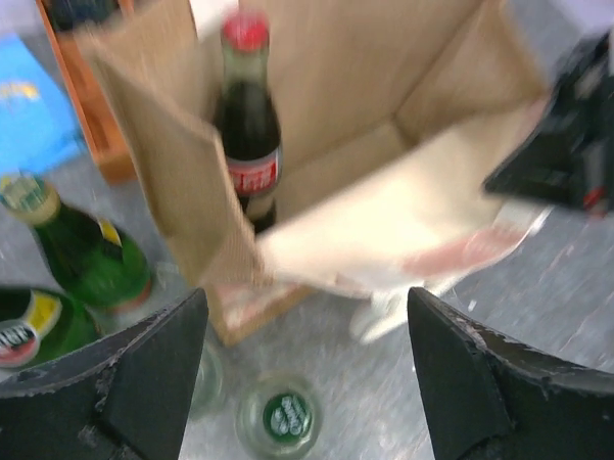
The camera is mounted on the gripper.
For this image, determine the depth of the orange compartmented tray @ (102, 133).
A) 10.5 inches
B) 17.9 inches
B

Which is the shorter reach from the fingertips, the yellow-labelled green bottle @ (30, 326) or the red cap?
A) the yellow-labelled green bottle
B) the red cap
B

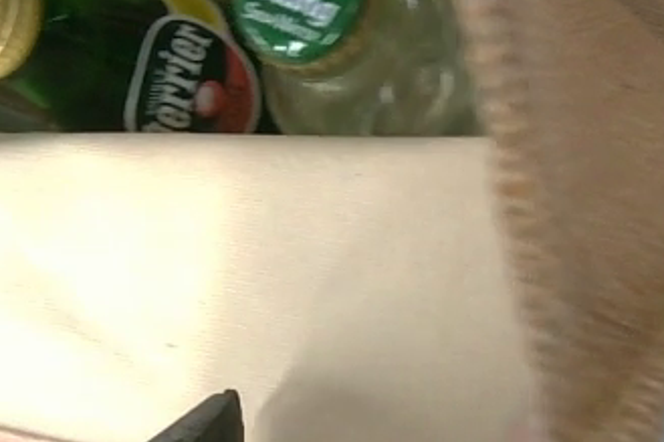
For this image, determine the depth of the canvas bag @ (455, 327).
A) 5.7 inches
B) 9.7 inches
A

